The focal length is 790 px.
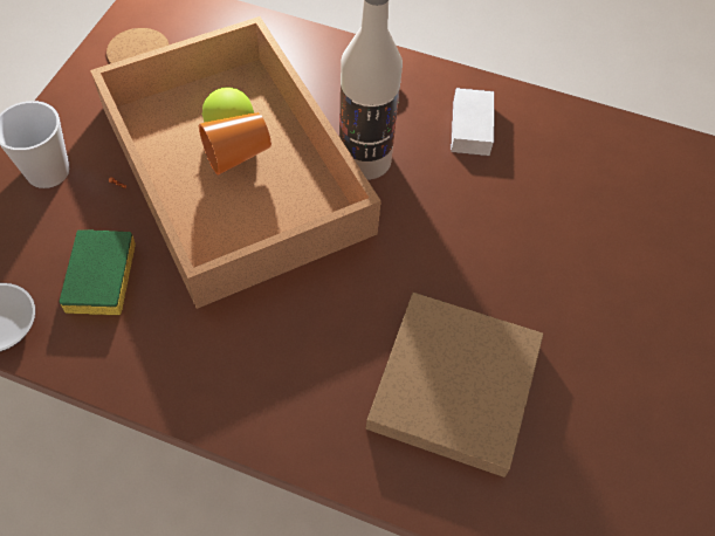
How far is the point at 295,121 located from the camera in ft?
3.806

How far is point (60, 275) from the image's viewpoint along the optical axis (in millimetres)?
1010

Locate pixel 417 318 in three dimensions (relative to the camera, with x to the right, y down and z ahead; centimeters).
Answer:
(7.3, 6.2, 96.2)

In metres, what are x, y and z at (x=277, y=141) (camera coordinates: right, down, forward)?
(-0.115, -0.184, 1.139)

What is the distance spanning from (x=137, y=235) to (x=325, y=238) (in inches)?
10.12

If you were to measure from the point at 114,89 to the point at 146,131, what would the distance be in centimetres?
7.6

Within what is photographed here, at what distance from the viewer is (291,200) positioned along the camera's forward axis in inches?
42.65

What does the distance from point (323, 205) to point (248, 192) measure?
10.6cm

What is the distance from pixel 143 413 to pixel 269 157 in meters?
0.407

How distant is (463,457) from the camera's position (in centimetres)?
88.5

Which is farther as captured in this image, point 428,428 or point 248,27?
point 248,27

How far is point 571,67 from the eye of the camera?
6.884 ft

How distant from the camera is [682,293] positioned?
1032 mm

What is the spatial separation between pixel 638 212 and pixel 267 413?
580 millimetres

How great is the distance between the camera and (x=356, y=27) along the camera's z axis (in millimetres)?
2150

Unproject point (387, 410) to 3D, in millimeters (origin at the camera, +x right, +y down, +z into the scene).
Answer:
(35, 162, 899)

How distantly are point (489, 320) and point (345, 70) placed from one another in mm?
351

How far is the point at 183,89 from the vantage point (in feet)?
3.888

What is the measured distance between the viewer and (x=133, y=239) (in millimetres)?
1044
